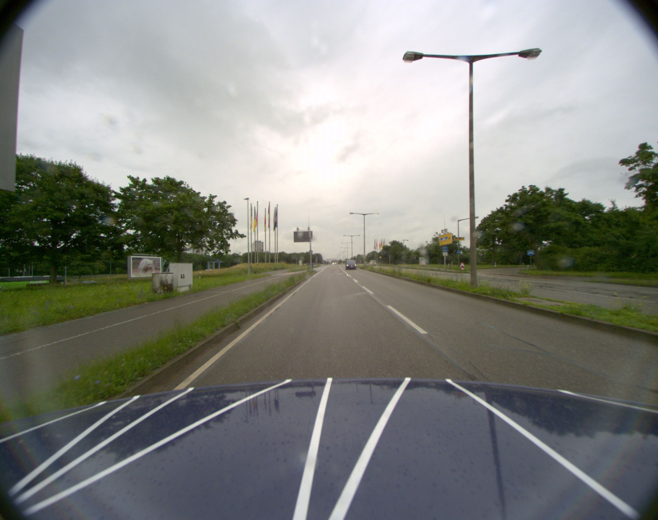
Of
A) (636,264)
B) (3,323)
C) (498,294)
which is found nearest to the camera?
(3,323)

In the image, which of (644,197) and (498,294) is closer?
(498,294)

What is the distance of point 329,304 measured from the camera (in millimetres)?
9196

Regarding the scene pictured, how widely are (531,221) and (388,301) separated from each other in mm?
30172

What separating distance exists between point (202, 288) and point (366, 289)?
28.9 ft

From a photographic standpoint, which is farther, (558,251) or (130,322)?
(558,251)

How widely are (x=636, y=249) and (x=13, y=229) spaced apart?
5421 centimetres

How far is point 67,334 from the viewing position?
16.9 feet

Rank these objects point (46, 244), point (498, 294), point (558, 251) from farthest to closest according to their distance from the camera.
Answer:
point (558, 251) → point (46, 244) → point (498, 294)

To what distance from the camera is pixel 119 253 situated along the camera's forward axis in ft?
96.8

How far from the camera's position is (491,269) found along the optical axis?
139 ft

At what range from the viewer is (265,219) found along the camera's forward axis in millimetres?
77162

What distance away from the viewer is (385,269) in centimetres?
2529

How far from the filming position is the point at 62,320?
5.92m

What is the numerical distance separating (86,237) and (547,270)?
52809 mm

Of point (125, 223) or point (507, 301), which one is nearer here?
point (507, 301)

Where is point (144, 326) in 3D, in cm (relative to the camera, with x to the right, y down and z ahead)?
(-467, 160, 581)

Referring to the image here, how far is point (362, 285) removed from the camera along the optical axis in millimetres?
14993

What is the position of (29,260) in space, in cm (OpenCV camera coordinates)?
(-3361, -21, 2580)

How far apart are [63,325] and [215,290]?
6.82m

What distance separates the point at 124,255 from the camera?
29216 millimetres

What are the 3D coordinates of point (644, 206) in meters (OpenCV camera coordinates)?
(21.16, -3.81, 15.59)

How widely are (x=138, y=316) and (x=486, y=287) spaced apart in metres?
11.8
